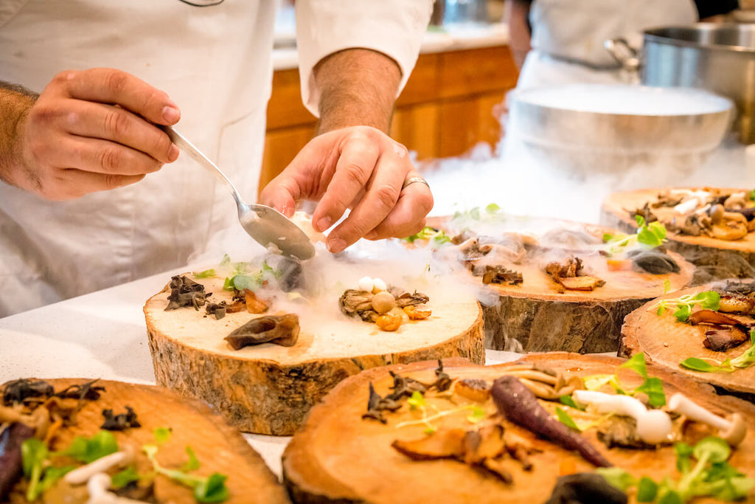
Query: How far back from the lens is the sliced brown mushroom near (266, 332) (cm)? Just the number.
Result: 94
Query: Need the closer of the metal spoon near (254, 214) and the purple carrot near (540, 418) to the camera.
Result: purple carrot
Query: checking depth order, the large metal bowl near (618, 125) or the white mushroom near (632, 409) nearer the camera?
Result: white mushroom
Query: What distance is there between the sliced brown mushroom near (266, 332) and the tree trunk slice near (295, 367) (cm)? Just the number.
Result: 5
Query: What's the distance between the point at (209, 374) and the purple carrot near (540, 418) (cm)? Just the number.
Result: 28
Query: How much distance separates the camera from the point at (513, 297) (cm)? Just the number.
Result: 108
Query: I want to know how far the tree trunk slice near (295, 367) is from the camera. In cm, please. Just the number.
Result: 91
